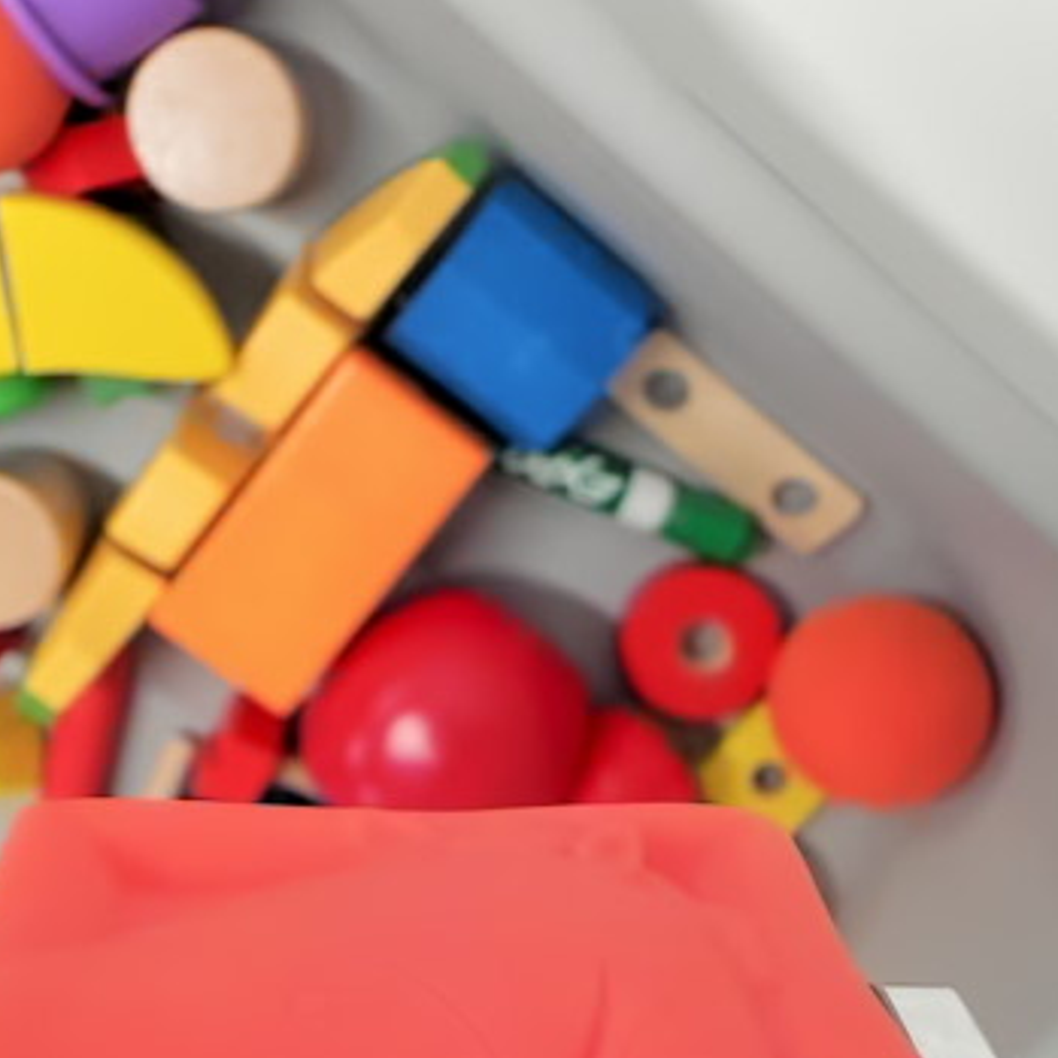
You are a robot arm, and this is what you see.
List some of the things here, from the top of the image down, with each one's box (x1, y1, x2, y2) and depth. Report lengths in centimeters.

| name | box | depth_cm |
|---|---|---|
| blue wooden block | [385, 176, 661, 449] | 38.7 |
| orange wooden block | [212, 264, 361, 437] | 39.4 |
| orange wooden block | [152, 352, 491, 712] | 40.2 |
| orange wooden block | [106, 394, 261, 573] | 40.6 |
| green marker | [497, 440, 764, 564] | 43.7 |
| red ball | [300, 591, 588, 809] | 40.0 |
| orange ball | [767, 594, 997, 809] | 41.3 |
| red ball | [573, 709, 700, 803] | 43.3 |

